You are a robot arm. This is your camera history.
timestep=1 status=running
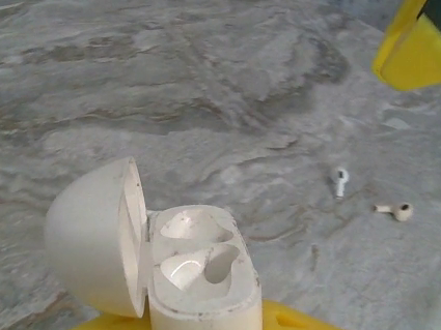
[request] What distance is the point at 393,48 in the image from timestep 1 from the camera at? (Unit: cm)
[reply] 19.1 centimeters
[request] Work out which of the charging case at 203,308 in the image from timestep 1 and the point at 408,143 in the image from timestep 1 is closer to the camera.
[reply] the charging case at 203,308 in the image from timestep 1
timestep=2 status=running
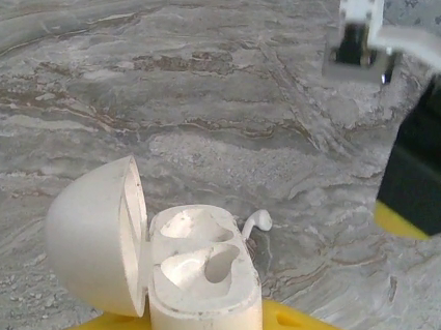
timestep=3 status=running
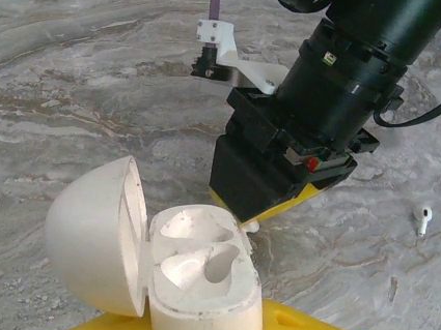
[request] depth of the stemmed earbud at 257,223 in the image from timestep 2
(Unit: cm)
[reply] 31.6 centimeters
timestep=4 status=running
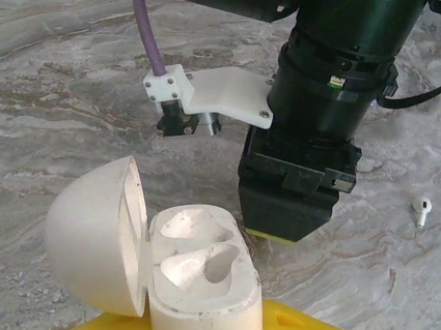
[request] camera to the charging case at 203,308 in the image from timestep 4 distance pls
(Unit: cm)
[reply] 6.4 centimeters
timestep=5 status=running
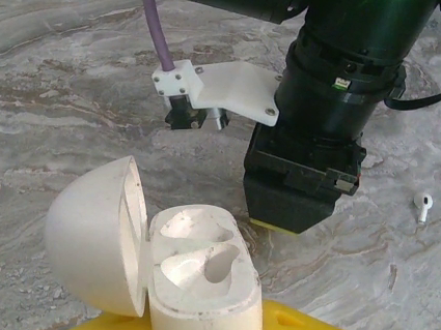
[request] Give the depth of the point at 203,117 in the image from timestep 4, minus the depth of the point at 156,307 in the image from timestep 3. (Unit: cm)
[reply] 17.4 centimeters
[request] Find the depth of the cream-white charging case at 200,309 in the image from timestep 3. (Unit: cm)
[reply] 6.5 centimeters
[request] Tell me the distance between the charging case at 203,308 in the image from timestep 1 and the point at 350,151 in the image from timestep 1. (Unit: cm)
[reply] 37.1 centimeters
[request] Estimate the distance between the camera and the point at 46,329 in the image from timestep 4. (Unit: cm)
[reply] 22.6 centimeters
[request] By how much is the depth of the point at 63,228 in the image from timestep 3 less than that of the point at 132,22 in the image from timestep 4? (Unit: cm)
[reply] 40.0 centimeters
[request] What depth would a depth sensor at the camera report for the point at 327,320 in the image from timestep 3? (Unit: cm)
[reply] 28.4 centimeters
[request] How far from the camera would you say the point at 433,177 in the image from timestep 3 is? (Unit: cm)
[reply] 43.3 centimeters
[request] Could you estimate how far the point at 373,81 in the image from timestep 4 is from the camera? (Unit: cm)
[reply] 21.1 centimeters
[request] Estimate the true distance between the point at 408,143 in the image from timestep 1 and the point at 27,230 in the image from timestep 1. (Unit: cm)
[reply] 38.5 centimeters
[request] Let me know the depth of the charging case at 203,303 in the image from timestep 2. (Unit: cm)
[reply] 6.4 centimeters
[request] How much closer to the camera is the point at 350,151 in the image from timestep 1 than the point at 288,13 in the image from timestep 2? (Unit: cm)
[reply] 19.2 centimeters
